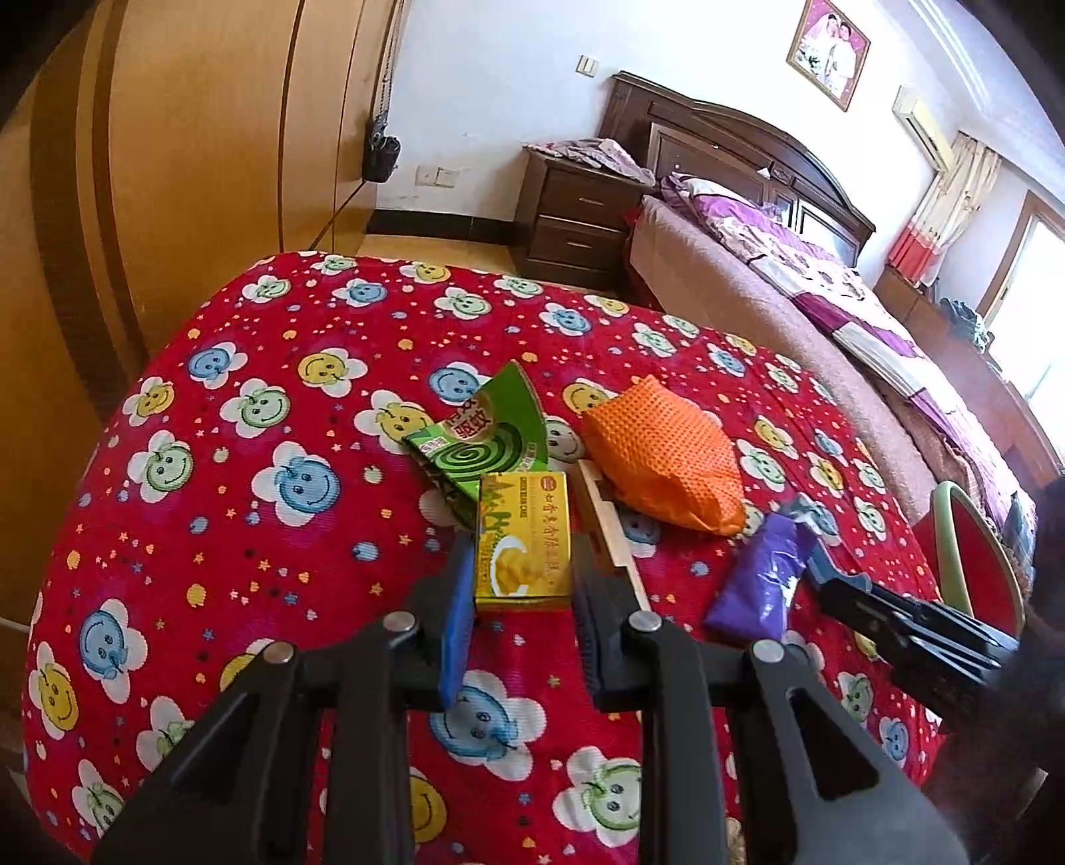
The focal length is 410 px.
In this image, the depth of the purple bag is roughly 140 mm.
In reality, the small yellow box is 26 mm wide.
